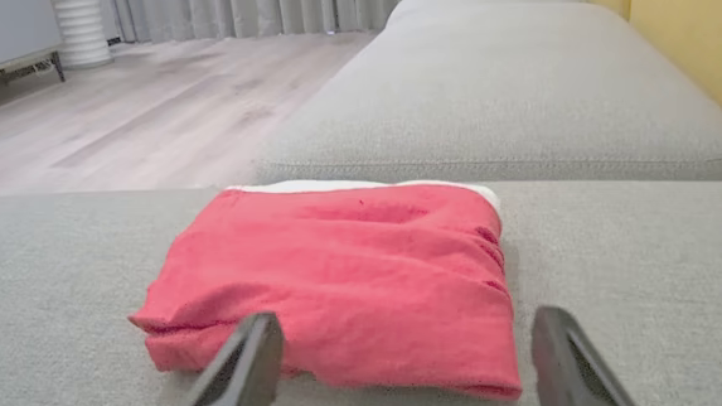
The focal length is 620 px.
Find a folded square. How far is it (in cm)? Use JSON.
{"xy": [403, 330], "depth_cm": 23.4}
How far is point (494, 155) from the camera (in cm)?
64.6
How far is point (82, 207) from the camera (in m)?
0.480
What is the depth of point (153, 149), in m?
1.875
